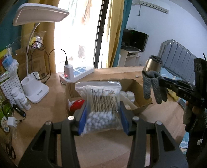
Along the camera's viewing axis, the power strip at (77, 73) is 35.9 centimetres out.
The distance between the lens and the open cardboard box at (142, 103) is 26.9 centimetres.
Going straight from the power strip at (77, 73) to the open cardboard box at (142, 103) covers 30.8 centimetres.
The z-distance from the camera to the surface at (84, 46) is 157.2 centimetres.
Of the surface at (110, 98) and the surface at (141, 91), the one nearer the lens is the surface at (110, 98).
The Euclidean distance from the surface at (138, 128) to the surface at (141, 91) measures 24.8 centimetres.
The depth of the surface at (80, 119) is 7.7 centimetres.
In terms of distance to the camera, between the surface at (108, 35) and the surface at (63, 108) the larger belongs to the surface at (108, 35).
